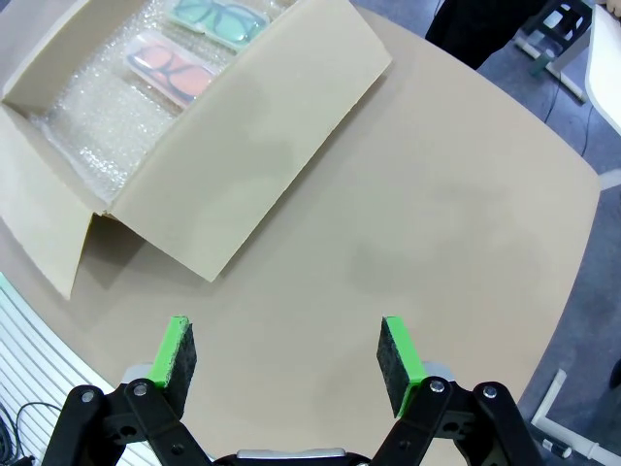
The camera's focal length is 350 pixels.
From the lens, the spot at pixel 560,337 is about one hundred twenty-three centimetres away.
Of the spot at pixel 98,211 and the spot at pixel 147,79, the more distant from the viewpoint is the spot at pixel 147,79.
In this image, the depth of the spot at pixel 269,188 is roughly thirty-five centimetres.
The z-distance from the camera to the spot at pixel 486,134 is forty centimetres.
